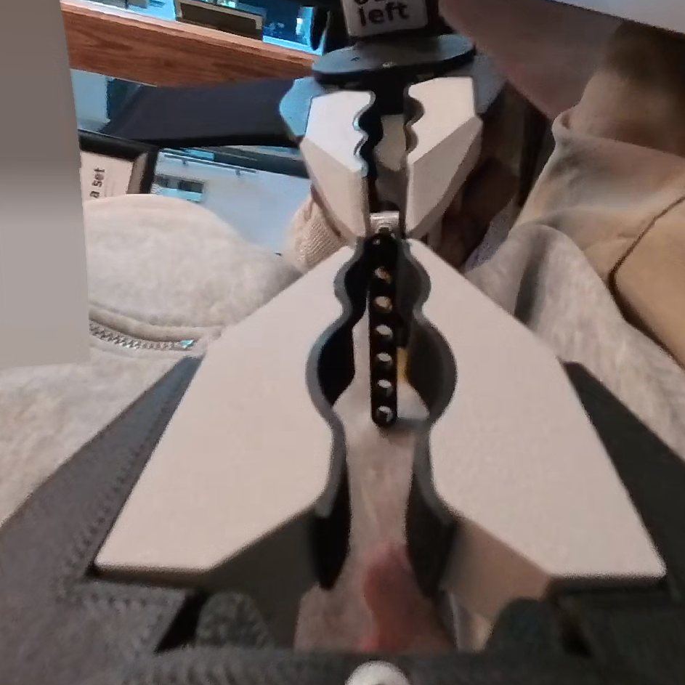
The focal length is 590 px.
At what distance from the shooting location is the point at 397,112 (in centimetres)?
24.6

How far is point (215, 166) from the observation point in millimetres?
4488

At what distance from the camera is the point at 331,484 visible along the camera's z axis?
0.07 m

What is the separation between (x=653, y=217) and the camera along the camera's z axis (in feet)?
0.62

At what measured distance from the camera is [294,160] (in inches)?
169.56

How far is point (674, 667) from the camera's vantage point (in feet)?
0.18

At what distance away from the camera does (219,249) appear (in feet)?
0.99

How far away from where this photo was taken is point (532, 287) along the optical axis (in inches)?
8.14

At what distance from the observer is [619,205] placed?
0.701 ft
